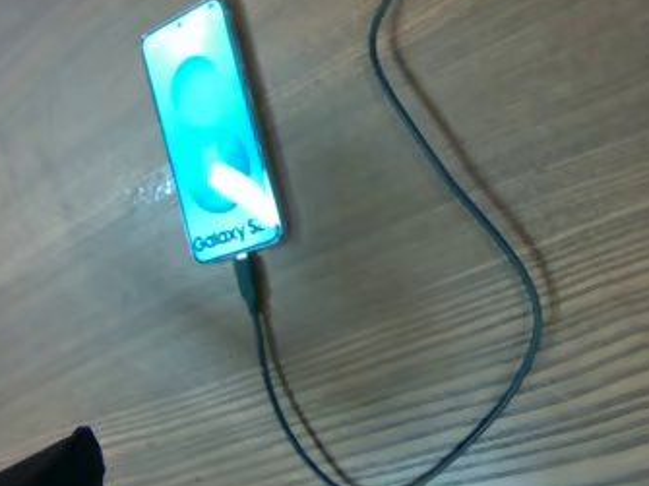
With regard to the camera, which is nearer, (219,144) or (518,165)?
(518,165)

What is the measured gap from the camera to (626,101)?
26.2 centimetres

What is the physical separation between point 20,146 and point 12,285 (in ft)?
0.343

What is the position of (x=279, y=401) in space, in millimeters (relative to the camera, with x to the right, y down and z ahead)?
(-25, 94, 378)

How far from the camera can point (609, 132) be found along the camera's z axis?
0.878ft

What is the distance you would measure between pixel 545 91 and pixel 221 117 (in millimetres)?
186

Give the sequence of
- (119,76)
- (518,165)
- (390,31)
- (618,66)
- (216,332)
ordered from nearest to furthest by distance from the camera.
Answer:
1. (618,66)
2. (518,165)
3. (390,31)
4. (216,332)
5. (119,76)

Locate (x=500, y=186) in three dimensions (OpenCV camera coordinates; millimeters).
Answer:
(86, -27, 297)

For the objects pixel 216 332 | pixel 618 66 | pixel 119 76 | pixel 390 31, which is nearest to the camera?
pixel 618 66

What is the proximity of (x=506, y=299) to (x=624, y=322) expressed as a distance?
56mm

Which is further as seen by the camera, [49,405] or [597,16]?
[49,405]

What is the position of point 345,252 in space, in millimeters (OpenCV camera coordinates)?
(13, 5, 345)

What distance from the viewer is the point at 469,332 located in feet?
1.020

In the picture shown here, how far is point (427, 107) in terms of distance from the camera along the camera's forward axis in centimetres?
31.3

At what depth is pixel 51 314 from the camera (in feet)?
1.579

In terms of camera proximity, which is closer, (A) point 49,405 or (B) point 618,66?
(B) point 618,66

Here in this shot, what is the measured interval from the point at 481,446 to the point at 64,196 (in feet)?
1.078

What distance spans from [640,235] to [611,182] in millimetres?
27

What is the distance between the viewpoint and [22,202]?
489 millimetres

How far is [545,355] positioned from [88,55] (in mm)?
350

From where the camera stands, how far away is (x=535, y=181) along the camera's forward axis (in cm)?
28.7

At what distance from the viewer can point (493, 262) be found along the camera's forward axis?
30.2cm

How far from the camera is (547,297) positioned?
11.37 inches
